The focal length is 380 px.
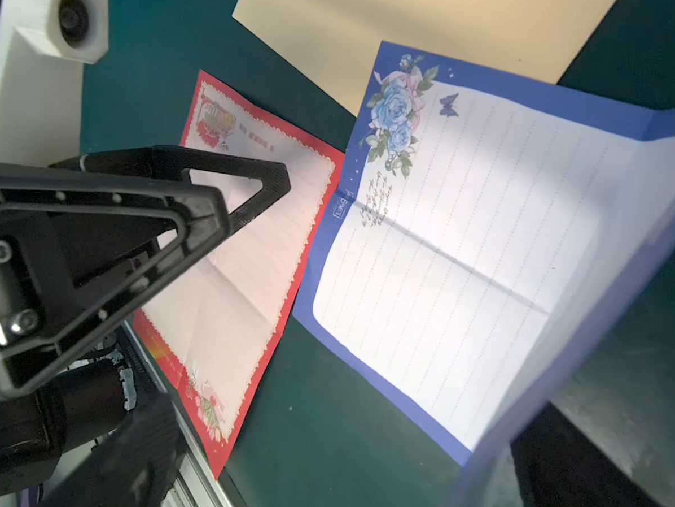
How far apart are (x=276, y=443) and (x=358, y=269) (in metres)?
0.137

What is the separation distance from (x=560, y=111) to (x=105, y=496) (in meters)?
0.186

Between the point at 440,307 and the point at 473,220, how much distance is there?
0.045 metres

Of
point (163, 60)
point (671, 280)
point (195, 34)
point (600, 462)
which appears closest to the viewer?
point (600, 462)

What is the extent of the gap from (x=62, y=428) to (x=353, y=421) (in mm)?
262

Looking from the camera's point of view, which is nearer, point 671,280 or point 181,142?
point 671,280

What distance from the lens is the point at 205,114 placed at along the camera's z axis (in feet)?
0.955

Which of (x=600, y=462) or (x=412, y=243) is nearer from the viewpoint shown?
(x=600, y=462)

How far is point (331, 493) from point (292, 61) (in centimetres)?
25.4

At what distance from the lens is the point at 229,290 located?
29.2 centimetres

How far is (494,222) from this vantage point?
0.581 ft

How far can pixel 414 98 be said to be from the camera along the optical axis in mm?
190

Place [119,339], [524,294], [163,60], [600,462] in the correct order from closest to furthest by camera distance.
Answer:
[600,462], [524,294], [163,60], [119,339]

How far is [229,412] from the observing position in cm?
30.1

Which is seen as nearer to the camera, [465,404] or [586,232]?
[586,232]

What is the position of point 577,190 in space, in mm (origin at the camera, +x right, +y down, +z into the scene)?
(98, -25, 157)

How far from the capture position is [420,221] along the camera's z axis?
0.649 ft

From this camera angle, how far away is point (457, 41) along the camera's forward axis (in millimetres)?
174

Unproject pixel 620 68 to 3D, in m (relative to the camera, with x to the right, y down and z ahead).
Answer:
(0.110, -0.067, 0.142)

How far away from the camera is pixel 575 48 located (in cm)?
14.8

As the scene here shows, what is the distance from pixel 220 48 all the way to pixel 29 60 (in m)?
0.163

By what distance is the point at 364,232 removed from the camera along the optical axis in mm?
218

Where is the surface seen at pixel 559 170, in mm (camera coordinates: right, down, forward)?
(93, -33, 159)
